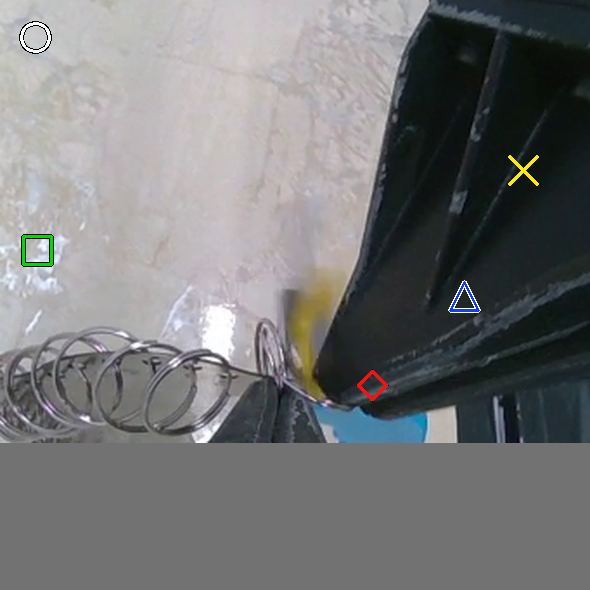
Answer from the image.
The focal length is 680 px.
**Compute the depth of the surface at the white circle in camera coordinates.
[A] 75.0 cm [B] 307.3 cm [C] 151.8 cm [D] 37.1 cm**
[D]

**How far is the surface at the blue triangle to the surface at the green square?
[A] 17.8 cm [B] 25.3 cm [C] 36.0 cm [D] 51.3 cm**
[B]

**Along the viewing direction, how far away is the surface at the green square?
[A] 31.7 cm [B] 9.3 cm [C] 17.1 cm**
[A]

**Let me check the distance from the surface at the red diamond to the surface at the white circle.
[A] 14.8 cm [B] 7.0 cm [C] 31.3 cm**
[C]

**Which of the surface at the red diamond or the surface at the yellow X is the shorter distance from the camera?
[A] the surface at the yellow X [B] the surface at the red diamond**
[A]

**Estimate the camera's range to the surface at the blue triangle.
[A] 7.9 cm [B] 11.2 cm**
[B]

